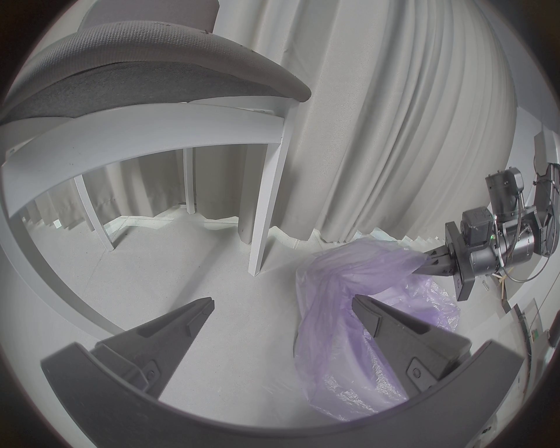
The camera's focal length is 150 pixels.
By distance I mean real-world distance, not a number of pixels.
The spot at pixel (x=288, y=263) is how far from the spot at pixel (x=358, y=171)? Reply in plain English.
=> Measured point to point, the spot at pixel (x=358, y=171) and the spot at pixel (x=288, y=263) are 37.2 cm apart.
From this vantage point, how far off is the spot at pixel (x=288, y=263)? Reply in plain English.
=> The camera sees the spot at pixel (x=288, y=263) at a depth of 50.1 cm.
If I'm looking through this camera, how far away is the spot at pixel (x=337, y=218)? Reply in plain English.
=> From where the picture was taken, the spot at pixel (x=337, y=218) is about 52.5 cm away.
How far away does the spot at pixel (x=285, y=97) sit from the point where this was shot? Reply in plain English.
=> In camera coordinates, the spot at pixel (x=285, y=97) has a depth of 17.3 cm.
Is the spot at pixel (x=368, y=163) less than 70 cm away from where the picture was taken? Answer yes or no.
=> yes
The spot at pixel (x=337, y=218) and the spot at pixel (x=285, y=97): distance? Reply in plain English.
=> The 3D distance between the spot at pixel (x=337, y=218) and the spot at pixel (x=285, y=97) comes to 43.0 cm.
